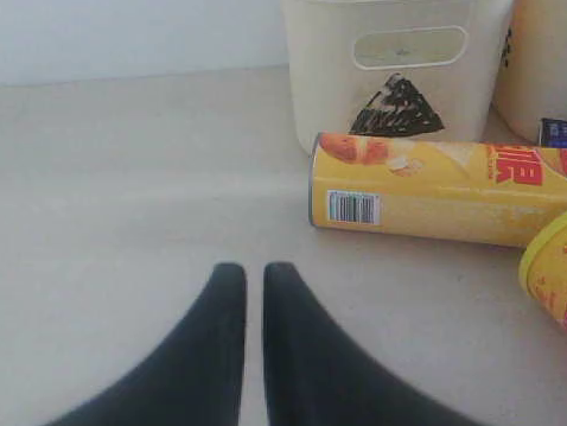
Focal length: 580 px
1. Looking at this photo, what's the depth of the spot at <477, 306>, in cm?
approx. 37.5 centimetres
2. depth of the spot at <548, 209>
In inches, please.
approx. 14.3 inches
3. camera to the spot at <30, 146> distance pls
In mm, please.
approx. 561 millimetres
